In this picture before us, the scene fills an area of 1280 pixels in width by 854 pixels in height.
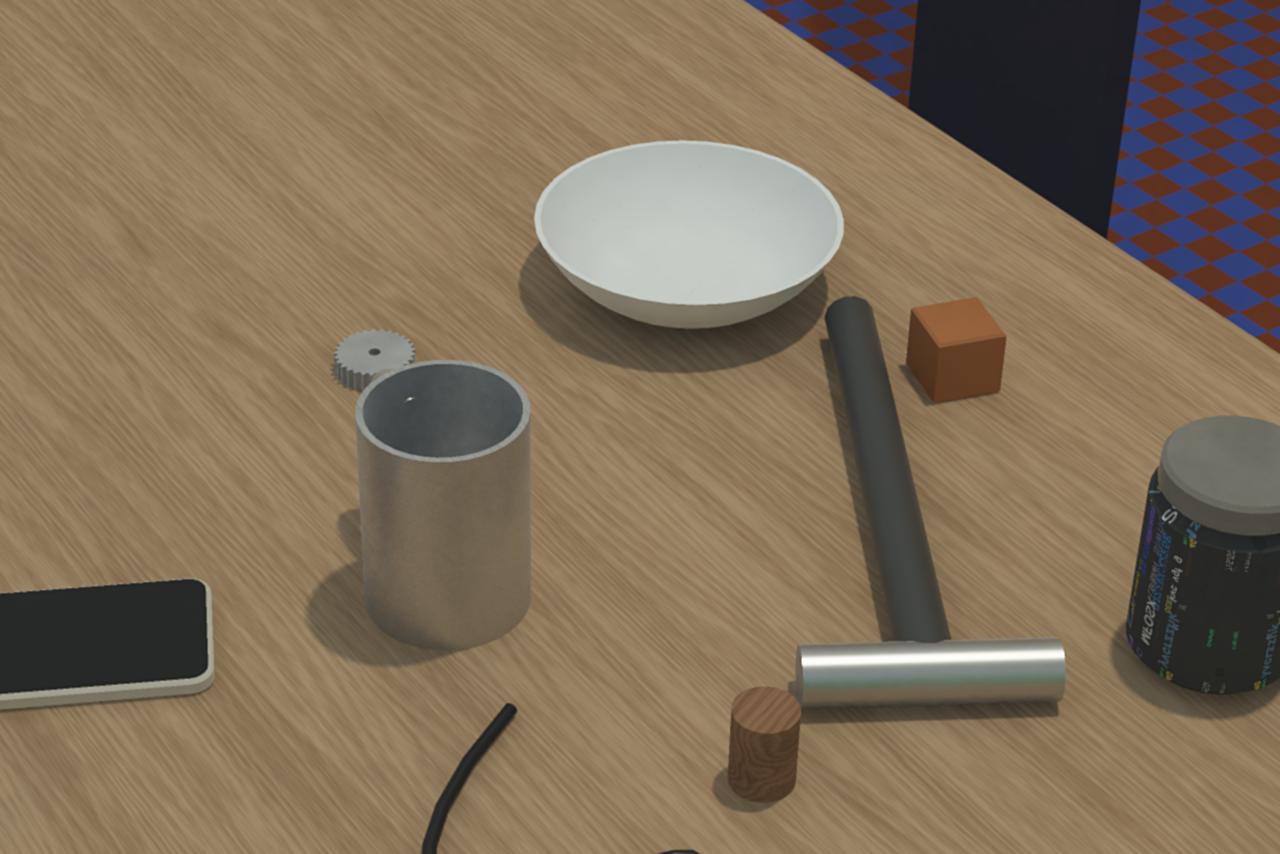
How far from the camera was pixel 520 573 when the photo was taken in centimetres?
116.9

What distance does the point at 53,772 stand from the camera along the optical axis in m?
1.103

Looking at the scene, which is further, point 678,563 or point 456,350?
point 456,350

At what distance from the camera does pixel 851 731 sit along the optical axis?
1.132 metres

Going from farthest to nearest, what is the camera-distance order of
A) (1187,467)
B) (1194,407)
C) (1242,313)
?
(1242,313), (1194,407), (1187,467)

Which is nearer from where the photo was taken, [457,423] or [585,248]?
[457,423]

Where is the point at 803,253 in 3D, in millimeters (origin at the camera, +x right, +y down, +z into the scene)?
(84, -89, 1398)

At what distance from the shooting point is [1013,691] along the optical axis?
1134 mm

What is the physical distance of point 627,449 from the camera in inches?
50.71

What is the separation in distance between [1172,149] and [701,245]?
193.3 centimetres

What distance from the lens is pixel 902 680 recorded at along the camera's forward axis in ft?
3.704

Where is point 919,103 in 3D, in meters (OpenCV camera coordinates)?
(0.290, -0.335, 2.818)

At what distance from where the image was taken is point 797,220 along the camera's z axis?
55.69 inches

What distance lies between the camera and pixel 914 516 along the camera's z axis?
1.212 meters

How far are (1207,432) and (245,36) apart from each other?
70.9 cm

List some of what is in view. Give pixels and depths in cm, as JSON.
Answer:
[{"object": "jar", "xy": [1211, 558], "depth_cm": 110.9}, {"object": "hammer", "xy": [906, 570], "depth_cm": 117.9}]

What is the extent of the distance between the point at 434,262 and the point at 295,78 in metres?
0.214

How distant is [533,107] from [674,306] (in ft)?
0.896
